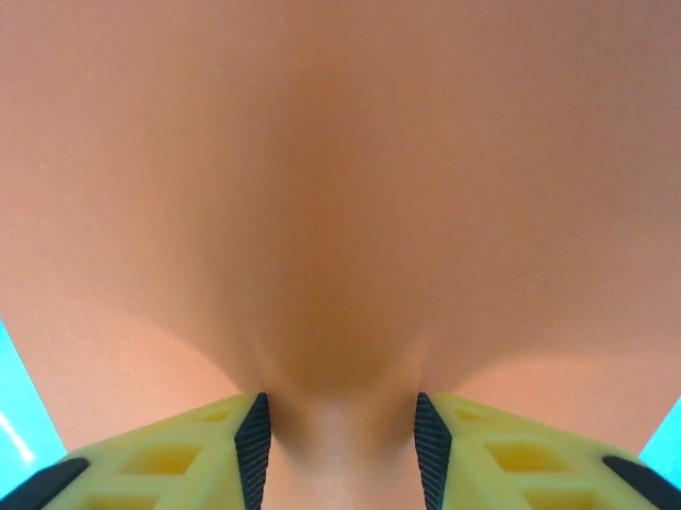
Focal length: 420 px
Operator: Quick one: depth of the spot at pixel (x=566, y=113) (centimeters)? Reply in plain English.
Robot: Approximately 7.4 centimetres.
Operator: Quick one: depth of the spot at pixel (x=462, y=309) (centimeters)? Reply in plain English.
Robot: Approximately 9.6 centimetres.
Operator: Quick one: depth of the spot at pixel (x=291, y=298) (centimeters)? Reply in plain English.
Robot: Approximately 9.8 centimetres.
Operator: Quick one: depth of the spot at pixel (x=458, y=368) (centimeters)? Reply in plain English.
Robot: Approximately 10.5 centimetres.
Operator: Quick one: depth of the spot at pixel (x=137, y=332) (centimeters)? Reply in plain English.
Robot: Approximately 10.6 centimetres.
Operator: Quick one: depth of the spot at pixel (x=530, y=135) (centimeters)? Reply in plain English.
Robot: Approximately 7.7 centimetres.
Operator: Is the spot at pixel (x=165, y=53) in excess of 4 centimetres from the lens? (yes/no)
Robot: Yes.
